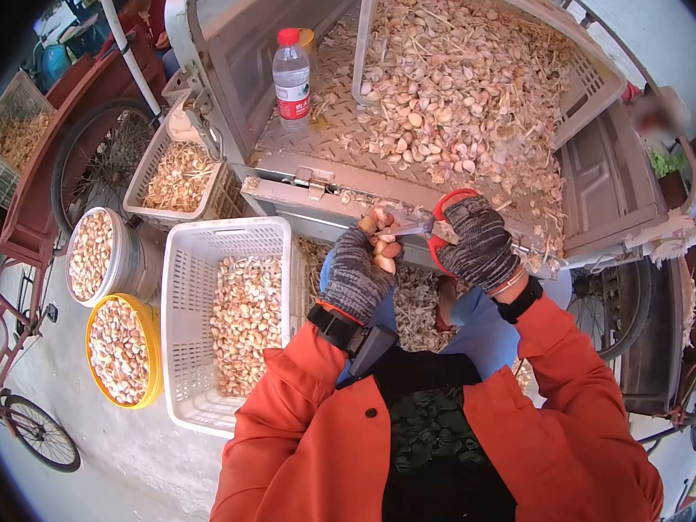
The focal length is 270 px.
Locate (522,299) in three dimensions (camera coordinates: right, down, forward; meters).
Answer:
(0.219, 0.048, 0.287)

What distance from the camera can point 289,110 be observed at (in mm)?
445

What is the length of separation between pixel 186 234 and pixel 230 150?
341mm

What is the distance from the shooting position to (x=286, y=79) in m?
0.370

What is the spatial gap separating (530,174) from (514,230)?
151 mm

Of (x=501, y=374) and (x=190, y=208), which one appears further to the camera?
(x=190, y=208)

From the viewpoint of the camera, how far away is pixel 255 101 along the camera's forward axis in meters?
0.458

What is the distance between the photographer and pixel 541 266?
49.1 cm

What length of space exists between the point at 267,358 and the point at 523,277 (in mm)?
334

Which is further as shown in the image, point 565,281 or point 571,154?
point 565,281

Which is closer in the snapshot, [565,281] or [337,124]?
[337,124]

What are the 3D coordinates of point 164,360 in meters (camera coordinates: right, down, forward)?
(-0.483, 0.252, 0.549)

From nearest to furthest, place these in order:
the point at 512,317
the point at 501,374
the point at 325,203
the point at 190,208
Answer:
the point at 501,374
the point at 512,317
the point at 325,203
the point at 190,208

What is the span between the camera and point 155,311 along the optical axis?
63.2 centimetres

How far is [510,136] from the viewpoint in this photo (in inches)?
18.08

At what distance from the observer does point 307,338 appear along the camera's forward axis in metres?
0.293

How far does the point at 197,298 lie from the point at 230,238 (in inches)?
8.96

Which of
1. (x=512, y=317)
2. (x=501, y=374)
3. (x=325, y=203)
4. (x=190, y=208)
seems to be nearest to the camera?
(x=501, y=374)

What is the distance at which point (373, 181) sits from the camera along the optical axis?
19.31 inches

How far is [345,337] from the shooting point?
11.68 inches

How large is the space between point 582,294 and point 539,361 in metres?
0.781

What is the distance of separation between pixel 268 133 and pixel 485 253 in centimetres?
47.1

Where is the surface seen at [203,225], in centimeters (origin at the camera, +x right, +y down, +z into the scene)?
(-38.0, -9.3, 63.0)
